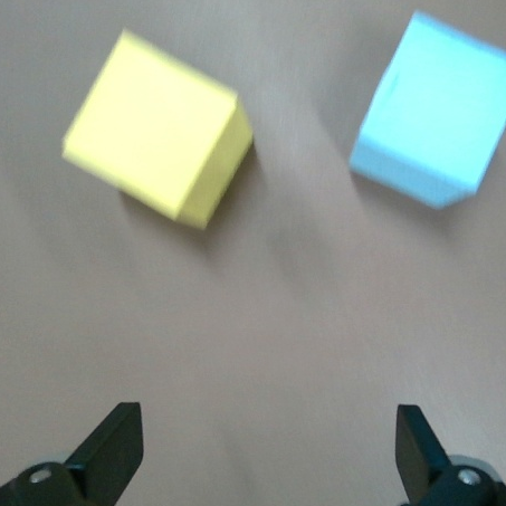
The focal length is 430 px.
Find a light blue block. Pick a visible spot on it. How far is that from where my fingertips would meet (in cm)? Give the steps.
Where the fingertips would meet: pixel (269, 432), depth: about 16.4 cm
Light blue block: pixel (450, 87), depth: about 19.4 cm
Ahead = object depth - fingertip depth = 19.4 - 16.4 = 3.0 cm
Right of the fingertips: about 8.0 cm
Down from the fingertips: about -14.4 cm
Total distance = sqrt(ahead^2 + right^2 + down^2) = sqrt(3.0^2 + 8.0^2 + (-14.4)^2) = 16.7 cm
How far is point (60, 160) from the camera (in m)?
0.260
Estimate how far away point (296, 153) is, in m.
0.256
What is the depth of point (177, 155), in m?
0.197
